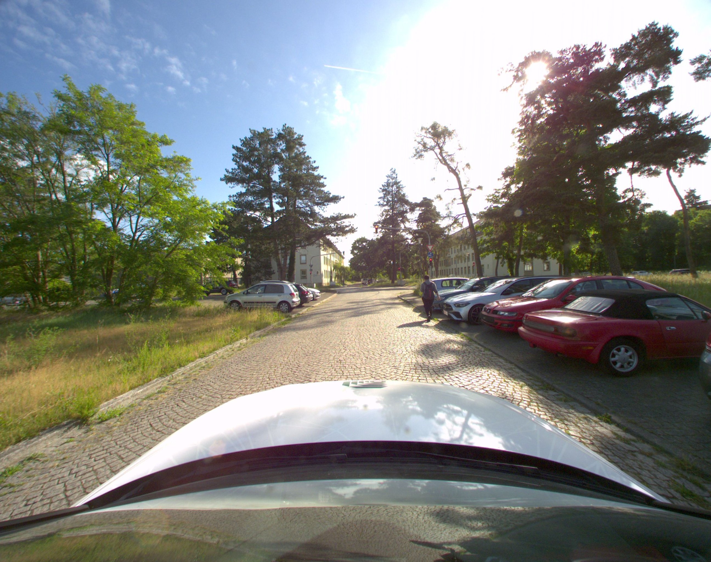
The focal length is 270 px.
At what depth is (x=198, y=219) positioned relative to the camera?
10.8 metres

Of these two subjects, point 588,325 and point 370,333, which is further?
point 370,333

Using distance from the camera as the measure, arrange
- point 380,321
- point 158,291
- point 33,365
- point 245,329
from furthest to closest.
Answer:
point 158,291, point 380,321, point 245,329, point 33,365

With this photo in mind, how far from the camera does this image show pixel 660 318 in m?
4.00

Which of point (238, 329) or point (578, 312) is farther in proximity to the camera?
point (238, 329)

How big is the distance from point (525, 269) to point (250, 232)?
5946 cm

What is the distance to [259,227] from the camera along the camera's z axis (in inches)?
1306

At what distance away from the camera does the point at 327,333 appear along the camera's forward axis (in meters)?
7.56

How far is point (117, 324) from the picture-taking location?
30.4 feet

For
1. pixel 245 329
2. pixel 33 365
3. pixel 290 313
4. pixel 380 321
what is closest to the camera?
pixel 33 365

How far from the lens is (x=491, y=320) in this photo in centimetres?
707

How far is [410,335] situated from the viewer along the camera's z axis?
703 centimetres

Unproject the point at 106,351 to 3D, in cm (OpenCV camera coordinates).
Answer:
(-599, 168, 627)

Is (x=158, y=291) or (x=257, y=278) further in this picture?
(x=257, y=278)

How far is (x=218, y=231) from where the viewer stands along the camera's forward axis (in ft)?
49.4

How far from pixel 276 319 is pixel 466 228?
26.4 m

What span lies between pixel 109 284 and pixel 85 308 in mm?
2212

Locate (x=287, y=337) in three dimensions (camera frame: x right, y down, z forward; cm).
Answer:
(-200, 156, 722)

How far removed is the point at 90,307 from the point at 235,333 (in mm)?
11007

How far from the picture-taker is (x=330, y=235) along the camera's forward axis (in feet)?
102

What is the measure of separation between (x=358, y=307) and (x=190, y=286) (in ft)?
26.1

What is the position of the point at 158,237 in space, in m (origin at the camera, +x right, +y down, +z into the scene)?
(-8.59, -1.77, 11.32)

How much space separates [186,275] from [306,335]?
25.2ft
